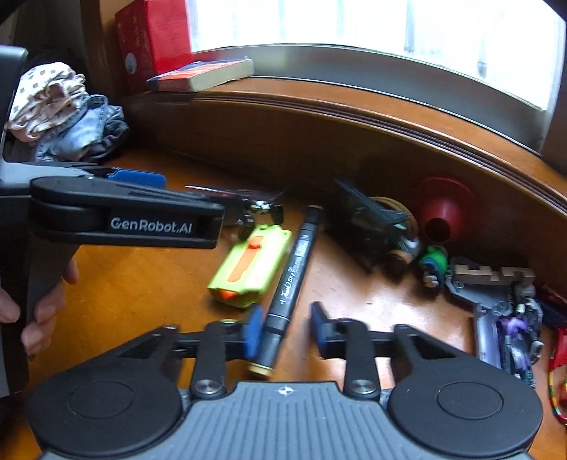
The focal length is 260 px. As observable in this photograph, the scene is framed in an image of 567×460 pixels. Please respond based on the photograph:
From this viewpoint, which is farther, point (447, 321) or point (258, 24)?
point (258, 24)

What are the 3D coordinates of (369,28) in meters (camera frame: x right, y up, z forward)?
(0.131, 0.350, 0.298)

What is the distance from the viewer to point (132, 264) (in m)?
0.208

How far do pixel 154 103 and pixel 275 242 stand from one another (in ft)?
1.023

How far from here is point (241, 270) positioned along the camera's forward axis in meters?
0.176

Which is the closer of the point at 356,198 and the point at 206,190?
the point at 356,198

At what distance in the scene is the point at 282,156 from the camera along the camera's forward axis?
9.98 inches

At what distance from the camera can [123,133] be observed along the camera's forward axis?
1.182 ft

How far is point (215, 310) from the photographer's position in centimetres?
17.8

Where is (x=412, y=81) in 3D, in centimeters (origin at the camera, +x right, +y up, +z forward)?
(15.0, 19.8, 24.3)

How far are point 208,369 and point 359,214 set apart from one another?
0.158m

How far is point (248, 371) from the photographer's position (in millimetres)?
145

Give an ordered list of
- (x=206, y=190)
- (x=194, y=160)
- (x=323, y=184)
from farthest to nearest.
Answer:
(x=194, y=160) > (x=206, y=190) > (x=323, y=184)

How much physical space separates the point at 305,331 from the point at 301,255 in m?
0.055

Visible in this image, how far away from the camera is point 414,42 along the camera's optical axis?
276mm

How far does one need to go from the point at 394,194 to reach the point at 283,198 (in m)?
0.111

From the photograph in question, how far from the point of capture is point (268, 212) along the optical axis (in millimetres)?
204

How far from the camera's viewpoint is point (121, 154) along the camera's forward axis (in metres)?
0.387

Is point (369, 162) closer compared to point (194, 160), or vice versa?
point (369, 162)

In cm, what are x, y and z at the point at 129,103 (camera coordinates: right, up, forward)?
(-28.4, 26.0, 36.3)

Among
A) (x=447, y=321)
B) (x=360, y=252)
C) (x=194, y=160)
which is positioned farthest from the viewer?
(x=194, y=160)

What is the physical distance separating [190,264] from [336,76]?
296mm

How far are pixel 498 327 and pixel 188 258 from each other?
0.251 metres
